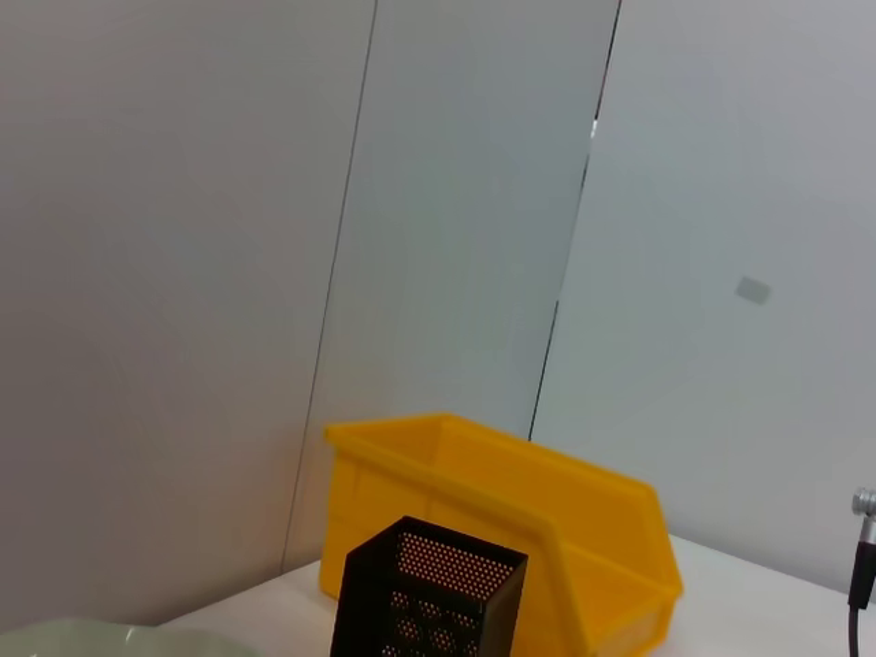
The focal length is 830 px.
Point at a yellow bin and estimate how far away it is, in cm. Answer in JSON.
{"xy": [604, 582], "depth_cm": 57.8}
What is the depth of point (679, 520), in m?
0.893
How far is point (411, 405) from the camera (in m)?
0.726
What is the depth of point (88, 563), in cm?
46.5
